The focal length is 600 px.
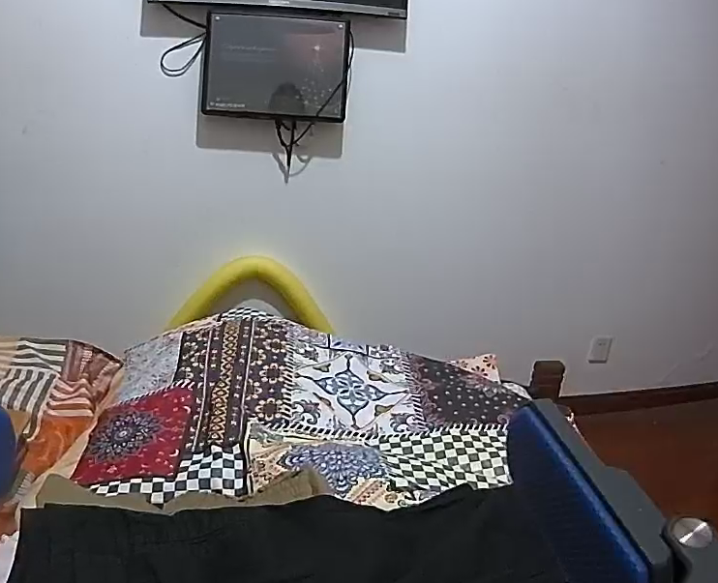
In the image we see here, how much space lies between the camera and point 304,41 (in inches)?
59.46

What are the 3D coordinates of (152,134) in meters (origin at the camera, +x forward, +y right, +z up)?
(1.575, -0.579, 0.443)

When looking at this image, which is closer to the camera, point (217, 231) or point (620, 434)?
point (217, 231)

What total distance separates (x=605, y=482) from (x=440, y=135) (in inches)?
67.72

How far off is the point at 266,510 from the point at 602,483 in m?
0.540

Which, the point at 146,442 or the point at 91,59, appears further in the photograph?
the point at 91,59

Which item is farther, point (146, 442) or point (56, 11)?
point (56, 11)

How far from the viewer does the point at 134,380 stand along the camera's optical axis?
93.7 centimetres

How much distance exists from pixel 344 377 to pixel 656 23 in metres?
1.720

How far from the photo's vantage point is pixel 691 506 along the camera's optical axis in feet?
5.150

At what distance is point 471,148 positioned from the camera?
1761 millimetres

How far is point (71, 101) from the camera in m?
1.497

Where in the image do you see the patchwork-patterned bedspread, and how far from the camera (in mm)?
(337, 405), 888 mm

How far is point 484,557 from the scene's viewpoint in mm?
540

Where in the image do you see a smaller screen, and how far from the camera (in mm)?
(274, 65), 1514 mm

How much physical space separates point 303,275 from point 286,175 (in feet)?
0.990

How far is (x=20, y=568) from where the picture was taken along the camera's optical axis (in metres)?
0.439

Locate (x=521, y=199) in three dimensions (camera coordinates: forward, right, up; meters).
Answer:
(1.840, 0.522, 0.282)

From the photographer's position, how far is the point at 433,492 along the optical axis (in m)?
0.663
